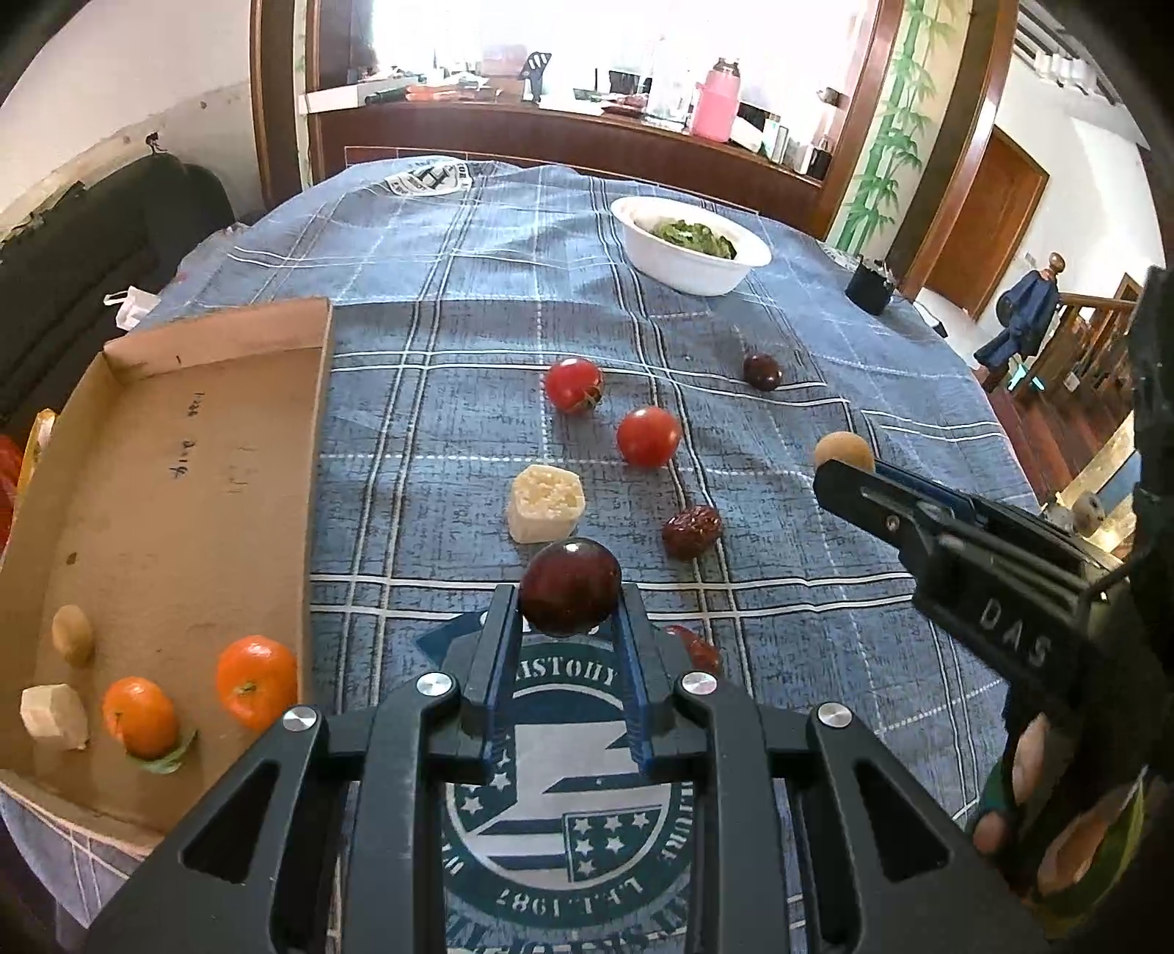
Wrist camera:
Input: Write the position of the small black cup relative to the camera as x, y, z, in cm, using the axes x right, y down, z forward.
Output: (37.6, -23.7, 42.9)
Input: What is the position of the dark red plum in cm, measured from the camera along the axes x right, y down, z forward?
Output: (0.2, 2.6, 10.9)
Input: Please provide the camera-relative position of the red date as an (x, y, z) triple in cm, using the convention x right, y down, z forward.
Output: (5.8, 2.3, 19.9)
